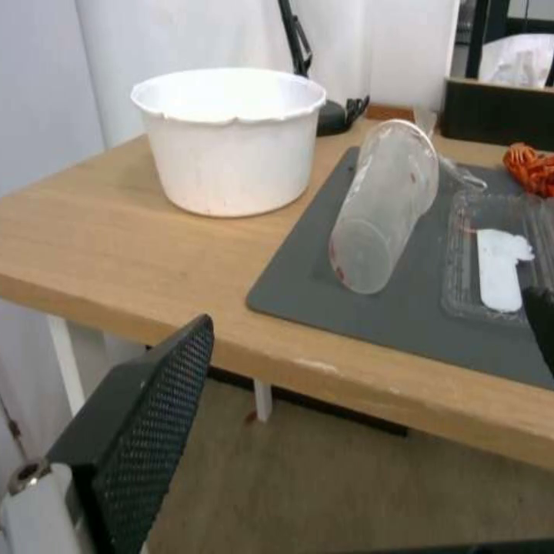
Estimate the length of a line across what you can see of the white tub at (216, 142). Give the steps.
Actual size ≈ 17.9 cm
Endpoints: (150, 142), (314, 142)
Size in pixels = 314 - 150 = 164 px
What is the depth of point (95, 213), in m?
0.422
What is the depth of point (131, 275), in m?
0.338
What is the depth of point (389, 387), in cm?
25.2
